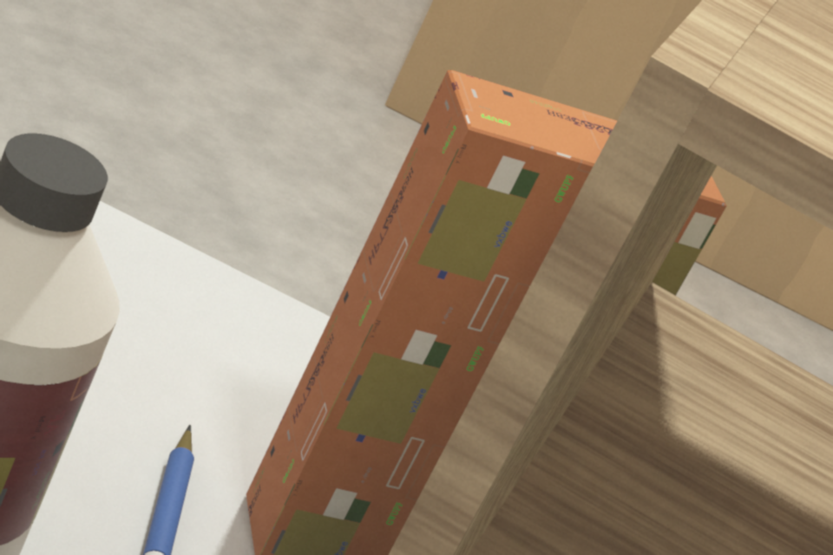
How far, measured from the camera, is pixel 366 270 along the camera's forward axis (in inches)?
26.66

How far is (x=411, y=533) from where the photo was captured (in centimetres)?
42.2

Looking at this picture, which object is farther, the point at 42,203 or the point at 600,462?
the point at 42,203

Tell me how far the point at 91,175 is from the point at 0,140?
177.4cm

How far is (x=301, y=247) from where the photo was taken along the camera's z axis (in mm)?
2409

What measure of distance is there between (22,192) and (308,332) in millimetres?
265

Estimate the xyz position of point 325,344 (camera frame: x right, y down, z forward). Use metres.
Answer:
(-0.030, 0.022, 0.696)

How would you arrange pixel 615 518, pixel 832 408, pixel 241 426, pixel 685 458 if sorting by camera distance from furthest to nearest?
pixel 241 426
pixel 832 408
pixel 685 458
pixel 615 518

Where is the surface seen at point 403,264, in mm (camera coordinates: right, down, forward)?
(-4, -4, 648)

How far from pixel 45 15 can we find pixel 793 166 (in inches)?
91.97

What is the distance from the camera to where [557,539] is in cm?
50.4

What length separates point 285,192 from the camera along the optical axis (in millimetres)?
2502

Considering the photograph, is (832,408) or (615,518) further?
(832,408)

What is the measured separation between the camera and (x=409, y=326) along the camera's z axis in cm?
66.1

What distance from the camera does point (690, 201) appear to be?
575 mm

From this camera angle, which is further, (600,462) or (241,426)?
(241,426)

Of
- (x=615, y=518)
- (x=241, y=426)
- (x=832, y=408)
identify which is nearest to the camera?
(x=615, y=518)

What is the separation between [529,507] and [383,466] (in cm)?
18.5

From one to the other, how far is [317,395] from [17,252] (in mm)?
134

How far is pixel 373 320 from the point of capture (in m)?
0.660

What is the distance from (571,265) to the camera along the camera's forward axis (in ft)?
1.277

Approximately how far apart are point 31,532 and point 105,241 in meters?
0.187

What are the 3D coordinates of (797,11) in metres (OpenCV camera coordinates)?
(0.076, -0.053, 0.425)
